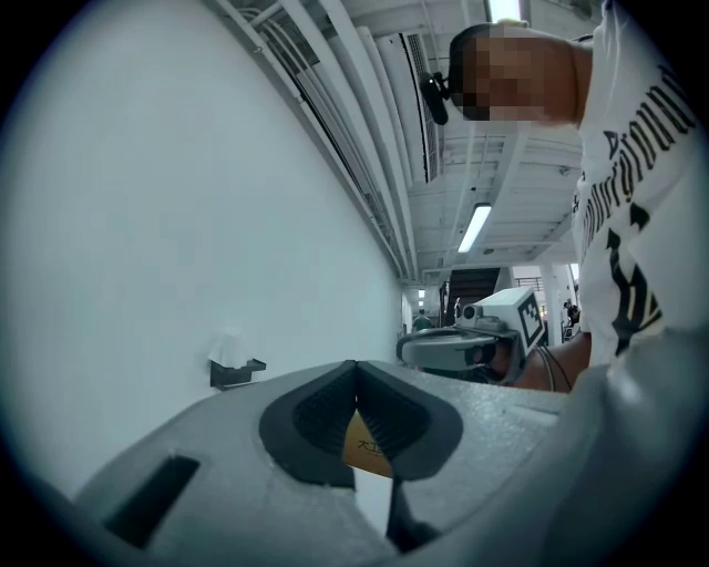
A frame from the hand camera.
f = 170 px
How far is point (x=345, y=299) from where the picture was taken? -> Seen from the camera, point (x=345, y=299) lies at a depth of 1.387 meters.
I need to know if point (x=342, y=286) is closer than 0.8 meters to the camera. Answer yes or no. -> no
